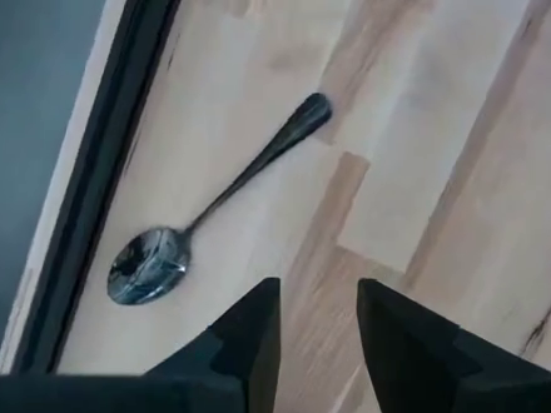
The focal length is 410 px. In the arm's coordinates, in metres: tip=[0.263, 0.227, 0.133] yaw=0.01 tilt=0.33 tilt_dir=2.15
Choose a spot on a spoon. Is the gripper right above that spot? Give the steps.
Spoon: at (213, 205)
Spot straight below the gripper: (347, 247)
Error right in the picture ≈ -0.077 m
Error up in the picture ≈ 0.024 m
Picture right, in the arm's axes = (cos(yaw), sin(yaw)) = (cos(0.01), sin(0.01)) = (1.000, 0.010)
Picture up, in the arm's axes = (-sin(yaw), cos(yaw)) = (-0.010, 1.000)
Move = error right * picture right + error up * picture up = -0.077 * (1.000, 0.010) + 0.024 * (-0.010, 1.000) = (-0.077, 0.023) m
New position = tip + move = (0.263, 0.227) + (-0.077, 0.023) = (0.186, 0.250) m
Length of the move = sqrt((-0.077)^2 + 0.023^2) = 0.080 m
Lined up (within 0.02 m)? 0.080 >= 0.02, so no
